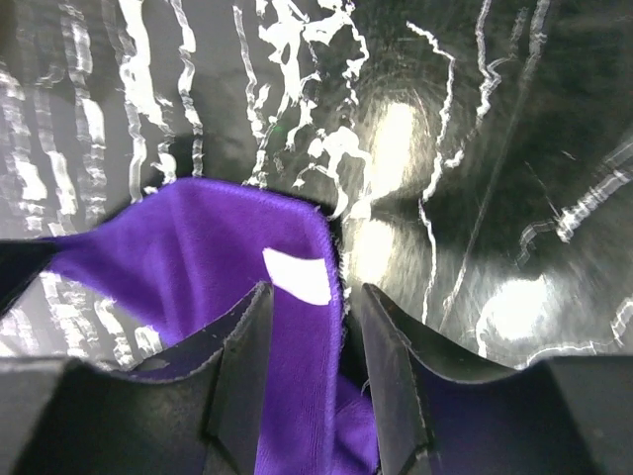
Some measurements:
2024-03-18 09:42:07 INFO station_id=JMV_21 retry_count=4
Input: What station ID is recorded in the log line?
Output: JMV_21
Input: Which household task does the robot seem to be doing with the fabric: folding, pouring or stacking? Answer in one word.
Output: folding
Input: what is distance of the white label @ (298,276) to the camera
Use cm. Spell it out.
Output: Twenty centimetres
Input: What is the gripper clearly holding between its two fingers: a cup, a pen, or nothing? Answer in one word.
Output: nothing
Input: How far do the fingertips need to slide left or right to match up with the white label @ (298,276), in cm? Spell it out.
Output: One centimetre left
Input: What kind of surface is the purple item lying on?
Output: a shiny black and white surface
